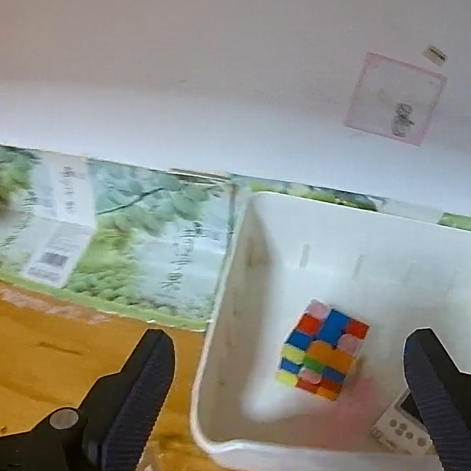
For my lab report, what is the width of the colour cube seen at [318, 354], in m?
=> I'd put it at 0.054 m.
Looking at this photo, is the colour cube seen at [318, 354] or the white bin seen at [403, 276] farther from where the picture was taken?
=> The white bin sits farther back.
